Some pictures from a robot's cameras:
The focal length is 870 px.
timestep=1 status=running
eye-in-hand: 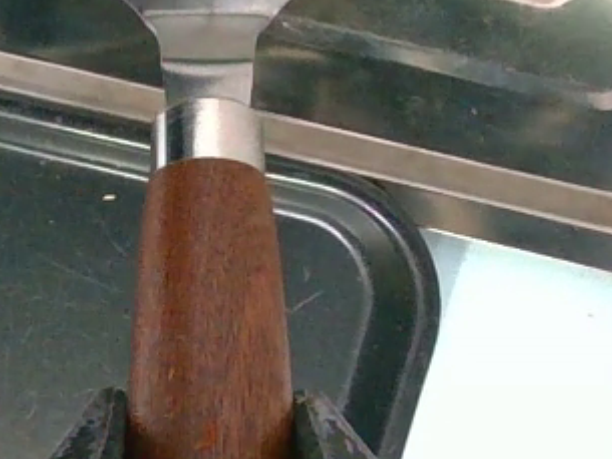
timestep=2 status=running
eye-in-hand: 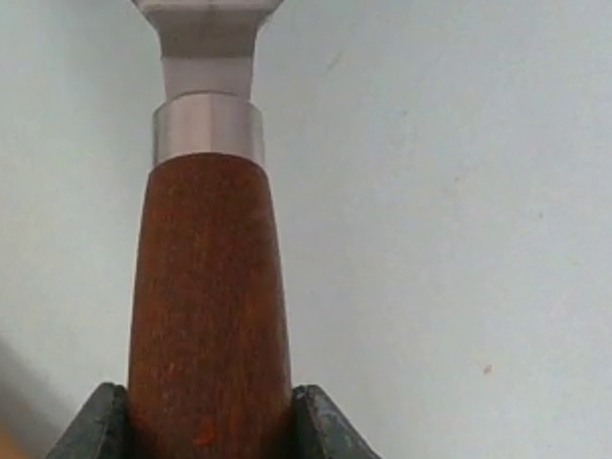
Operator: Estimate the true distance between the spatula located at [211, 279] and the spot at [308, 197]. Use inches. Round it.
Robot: Approximately 4 inches
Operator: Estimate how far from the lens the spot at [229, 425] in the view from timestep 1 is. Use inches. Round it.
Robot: Approximately 5 inches
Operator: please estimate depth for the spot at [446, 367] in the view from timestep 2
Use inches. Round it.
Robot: Approximately 9 inches
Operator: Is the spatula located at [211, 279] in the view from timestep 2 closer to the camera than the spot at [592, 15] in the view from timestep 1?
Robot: Yes
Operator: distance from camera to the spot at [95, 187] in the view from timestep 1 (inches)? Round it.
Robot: Approximately 10 inches
